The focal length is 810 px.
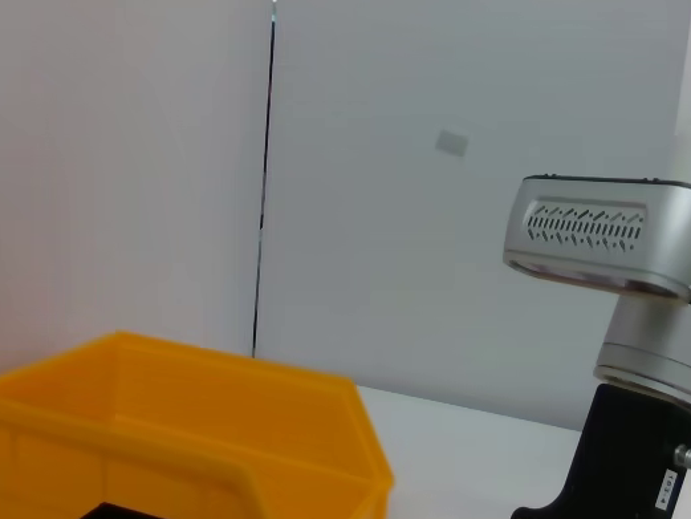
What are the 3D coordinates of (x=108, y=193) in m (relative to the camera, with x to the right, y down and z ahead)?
(-0.182, -0.051, 0.627)

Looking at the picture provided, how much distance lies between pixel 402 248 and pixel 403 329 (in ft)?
0.282

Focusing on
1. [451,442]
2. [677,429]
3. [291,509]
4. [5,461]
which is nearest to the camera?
[677,429]

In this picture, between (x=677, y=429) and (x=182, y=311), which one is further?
(x=182, y=311)

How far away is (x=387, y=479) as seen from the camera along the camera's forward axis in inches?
20.30

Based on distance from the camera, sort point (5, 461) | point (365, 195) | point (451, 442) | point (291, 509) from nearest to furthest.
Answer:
point (5, 461), point (291, 509), point (451, 442), point (365, 195)

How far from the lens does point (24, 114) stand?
21.05 inches

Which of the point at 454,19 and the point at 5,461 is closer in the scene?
the point at 5,461

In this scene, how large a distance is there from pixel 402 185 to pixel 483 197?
0.084m

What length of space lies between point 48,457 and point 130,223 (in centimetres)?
25.1

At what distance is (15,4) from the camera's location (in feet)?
1.692

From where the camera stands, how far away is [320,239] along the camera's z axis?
0.861 m

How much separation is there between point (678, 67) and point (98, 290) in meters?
0.537

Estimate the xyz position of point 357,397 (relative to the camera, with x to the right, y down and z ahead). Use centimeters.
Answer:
(0.8, 8.8, 51.8)

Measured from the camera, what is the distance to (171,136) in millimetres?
696

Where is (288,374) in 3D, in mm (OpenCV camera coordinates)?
(-37, 76, 532)

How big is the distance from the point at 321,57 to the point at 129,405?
42.0 cm

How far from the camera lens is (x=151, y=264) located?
2.282ft

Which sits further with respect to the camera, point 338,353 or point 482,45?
point 338,353

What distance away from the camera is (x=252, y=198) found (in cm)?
85.7

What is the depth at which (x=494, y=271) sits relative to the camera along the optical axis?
0.808 m

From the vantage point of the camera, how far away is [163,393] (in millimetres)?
566

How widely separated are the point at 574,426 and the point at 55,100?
22.19 inches
